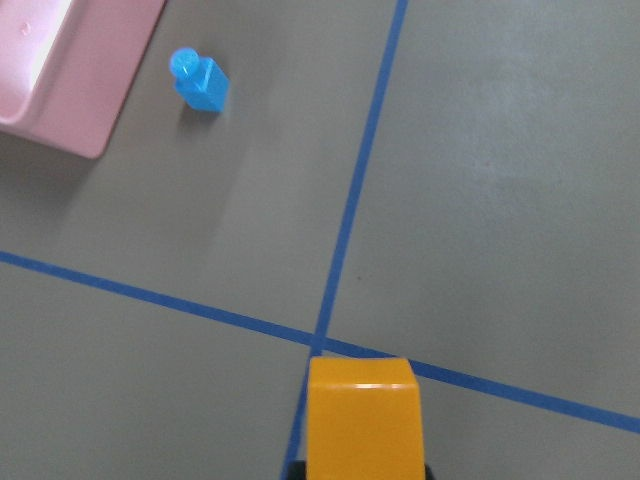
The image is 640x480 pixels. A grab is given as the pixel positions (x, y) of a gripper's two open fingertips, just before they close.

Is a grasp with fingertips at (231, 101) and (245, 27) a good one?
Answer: No

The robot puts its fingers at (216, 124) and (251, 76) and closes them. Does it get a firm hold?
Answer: No

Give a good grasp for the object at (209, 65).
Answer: [[194, 120], [213, 46]]

